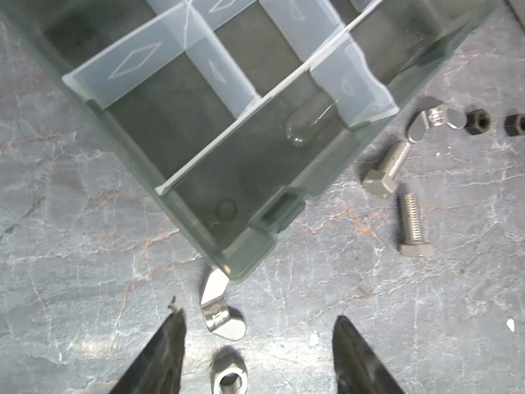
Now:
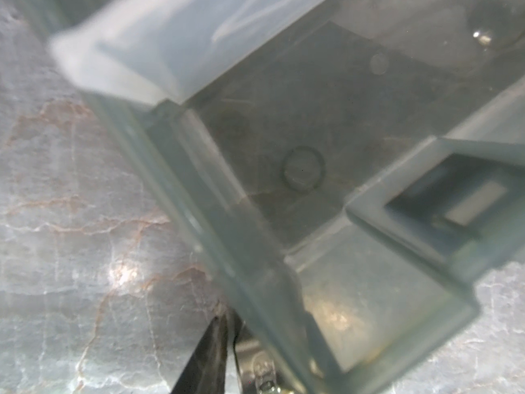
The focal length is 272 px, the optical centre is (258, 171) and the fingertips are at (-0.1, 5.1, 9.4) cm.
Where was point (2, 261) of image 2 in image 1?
[77, 270]
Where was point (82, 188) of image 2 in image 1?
[118, 228]
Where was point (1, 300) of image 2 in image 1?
[76, 291]
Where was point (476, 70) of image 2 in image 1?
[297, 153]
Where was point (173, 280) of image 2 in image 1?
[165, 269]
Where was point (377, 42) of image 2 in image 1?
[250, 147]
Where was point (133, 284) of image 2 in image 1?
[144, 274]
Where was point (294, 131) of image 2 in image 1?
[220, 192]
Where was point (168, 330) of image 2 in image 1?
[163, 296]
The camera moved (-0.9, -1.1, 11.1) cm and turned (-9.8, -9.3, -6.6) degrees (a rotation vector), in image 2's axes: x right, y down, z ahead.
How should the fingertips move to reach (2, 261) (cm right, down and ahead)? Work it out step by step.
In image 1: (77, 270)
Lens distortion: small
Without the rotation = (77, 270) rotated by (9.8, 9.3, 6.6) degrees = (134, 198)
Disparity in x = 134 - 2 = 132 px
Pixels from centre = 134 - 258 = -124 px
Depth = (focal length × move right - pixels from centre × move ahead) / disparity = (272 × (-0.9) - (-124) × 11.1) / 132 = (-244.8 - (-1376.4)) / 132 = 1131.6 / 132 = 8.6 cm
Right of the camera ≈ -8.2 cm
Down from the camera ≈ 2.7 cm
Offset = (right, down, depth) - fingertips = (-8.2, 2.7, 8.6) - (-0.1, 5.1, 9.4) = (-8.1, -2.4, -0.8) cm
Between the fingers? no
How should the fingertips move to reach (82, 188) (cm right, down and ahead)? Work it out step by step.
In image 1: (118, 228)
Lens distortion: small
Without the rotation = (118, 228) rotated by (9.8, 9.3, 6.6) degrees = (169, 166)
Disparity in x = 169 - 82 = 87 px
Pixels from centre = 169 - 258 = -89 px
Depth = (focal length × move right - pixels from centre × move ahead) / disparity = (272 × (-0.9) - (-89) × 11.1) / 87 = (-244.8 - (-987.9)) / 87 = 743.1 / 87 = 8.5 cm
Right of the camera = (x - centre x) × depth / focal length = (82 - 258) × 8.5 / 272 = -5.5 cm
Down from the camera = (y - centre y) × depth / focal length = (188 - 171) × 8.5 / 272 = 0.5 cm
Offset = (right, down, depth) - fingertips = (-5.5, 0.5, 8.5) - (-0.1, 5.1, 9.4) = (-5.4, -4.6, -0.9) cm
Between the fingers? no
